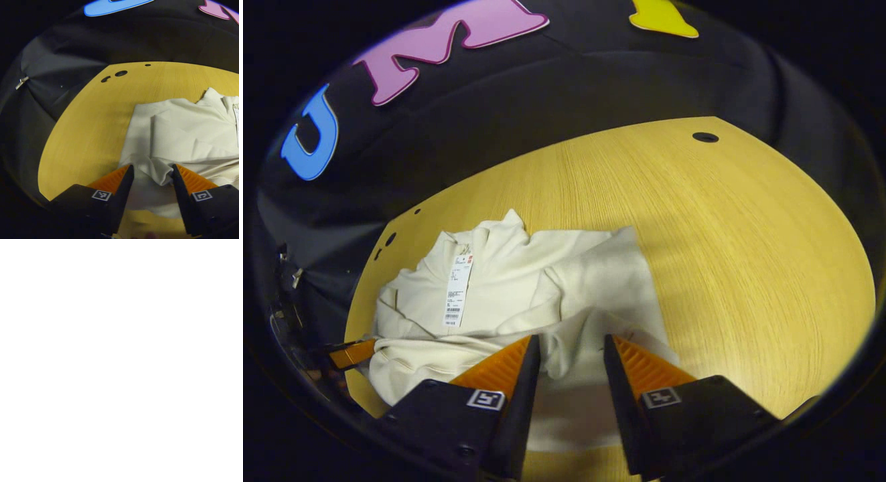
[request] Tell me: the garment at column 203, row 142 or the table at column 90, row 132, which is nearer the camera?
[reply] The garment
[request] How much distance separates the camera from the surface at column 166, row 75?
[reply] 31.0 centimetres
[request] Length of the straight line joining the garment at column 203, row 142 and the table at column 90, row 132?
[reply] 24.1 centimetres
[request] Give me the range from the camera to the surface at column 172, row 97.
[reply] 23.7 centimetres
[request] Straight-line distance, the surface at column 172, row 97 to the surface at column 85, row 80?
[reply] 47.2 centimetres
[request] the depth at the surface at column 170, row 170?
[reply] 11.3 centimetres
[request] the depth at the surface at column 159, row 142?
[reply] 15.3 centimetres
[request] Say the depth of the surface at column 85, row 80.
[reply] 52.9 centimetres
